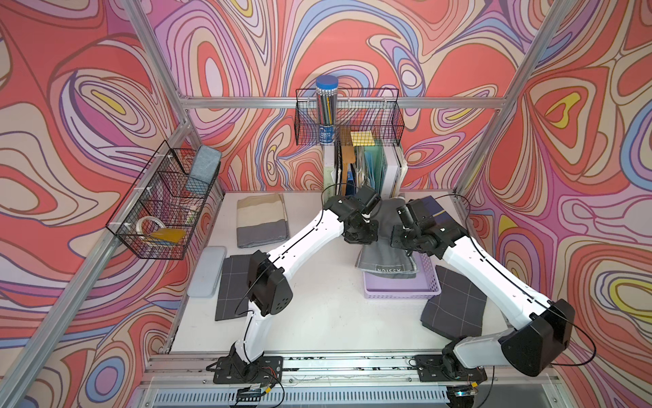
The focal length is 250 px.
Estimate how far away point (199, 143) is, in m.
1.022
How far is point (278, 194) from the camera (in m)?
1.190
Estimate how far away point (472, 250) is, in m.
0.505
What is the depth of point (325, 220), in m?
0.564
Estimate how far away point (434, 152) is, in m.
1.111
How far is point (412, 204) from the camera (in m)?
0.599
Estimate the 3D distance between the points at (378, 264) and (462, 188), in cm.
72.3
